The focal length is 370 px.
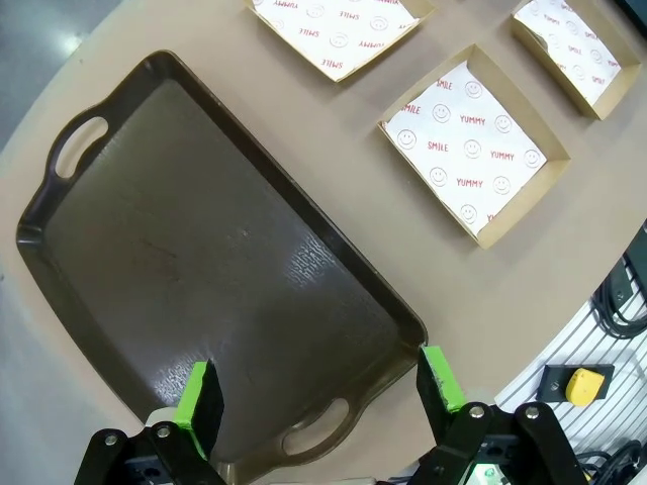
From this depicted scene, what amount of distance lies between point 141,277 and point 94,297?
7.0 cm

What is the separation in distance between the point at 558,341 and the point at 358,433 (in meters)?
0.343

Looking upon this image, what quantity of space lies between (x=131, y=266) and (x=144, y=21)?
0.277 metres

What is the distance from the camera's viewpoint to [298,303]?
12.88 inches

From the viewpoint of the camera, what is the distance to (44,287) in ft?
1.056

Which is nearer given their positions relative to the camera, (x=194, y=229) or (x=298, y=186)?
(x=298, y=186)

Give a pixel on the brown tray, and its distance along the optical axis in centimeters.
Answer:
(183, 254), 33.0 centimeters

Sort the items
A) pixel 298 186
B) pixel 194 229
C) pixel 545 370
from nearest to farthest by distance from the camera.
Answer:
pixel 298 186
pixel 194 229
pixel 545 370

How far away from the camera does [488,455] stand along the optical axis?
0.085 metres

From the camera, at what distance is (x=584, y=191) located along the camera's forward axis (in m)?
0.310

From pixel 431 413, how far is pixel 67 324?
0.375 metres

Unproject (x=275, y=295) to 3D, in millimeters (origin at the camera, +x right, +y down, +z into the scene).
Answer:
(-43, 44, 328)

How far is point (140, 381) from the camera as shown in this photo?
34.0 centimetres

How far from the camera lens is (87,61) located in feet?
1.090

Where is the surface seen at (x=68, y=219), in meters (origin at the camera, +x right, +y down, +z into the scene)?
(-0.284, -0.031, 0.338)

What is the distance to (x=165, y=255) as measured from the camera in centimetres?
33.2

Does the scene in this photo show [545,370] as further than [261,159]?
Yes

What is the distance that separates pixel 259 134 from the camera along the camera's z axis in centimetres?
32.4
